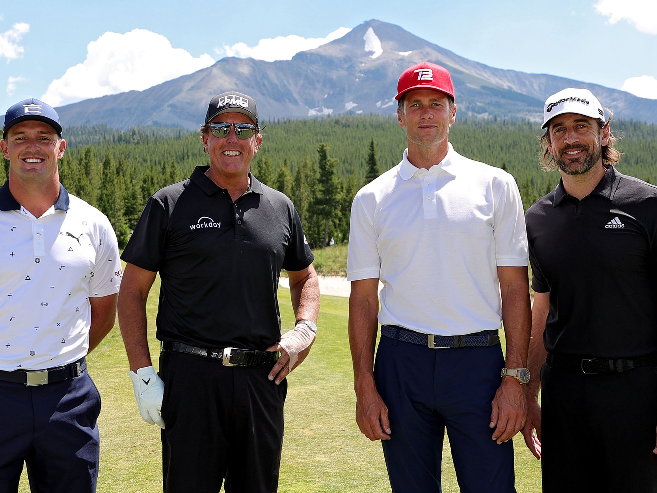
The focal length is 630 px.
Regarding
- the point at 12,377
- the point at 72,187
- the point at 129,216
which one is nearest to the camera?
the point at 12,377

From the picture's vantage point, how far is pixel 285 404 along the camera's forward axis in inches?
330

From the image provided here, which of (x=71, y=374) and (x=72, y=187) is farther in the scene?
(x=72, y=187)

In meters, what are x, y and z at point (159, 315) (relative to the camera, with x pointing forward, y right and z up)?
(3.74, -1.01, -0.41)

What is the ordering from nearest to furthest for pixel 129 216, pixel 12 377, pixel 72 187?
1. pixel 12 377
2. pixel 72 187
3. pixel 129 216

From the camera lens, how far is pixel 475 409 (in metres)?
3.46

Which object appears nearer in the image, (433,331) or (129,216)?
(433,331)

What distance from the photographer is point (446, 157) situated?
3.74 meters

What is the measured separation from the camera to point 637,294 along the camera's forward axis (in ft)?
11.9

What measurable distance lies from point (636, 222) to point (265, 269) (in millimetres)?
2161

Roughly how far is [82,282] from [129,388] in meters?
6.72

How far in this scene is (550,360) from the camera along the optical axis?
385cm

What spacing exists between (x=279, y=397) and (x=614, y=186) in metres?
2.38

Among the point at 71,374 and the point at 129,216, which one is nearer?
the point at 71,374

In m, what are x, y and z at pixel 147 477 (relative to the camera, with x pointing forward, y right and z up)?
(5.52, -1.60, -2.04)

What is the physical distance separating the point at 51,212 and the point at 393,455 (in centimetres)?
241

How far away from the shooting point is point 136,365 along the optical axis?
369cm

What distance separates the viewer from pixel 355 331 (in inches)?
148

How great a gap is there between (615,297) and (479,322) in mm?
815

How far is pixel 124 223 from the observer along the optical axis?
66.6 metres

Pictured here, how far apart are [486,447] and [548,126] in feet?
6.58

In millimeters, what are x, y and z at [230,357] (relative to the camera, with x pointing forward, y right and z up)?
(3569, -556, -631)

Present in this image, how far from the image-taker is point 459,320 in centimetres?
352
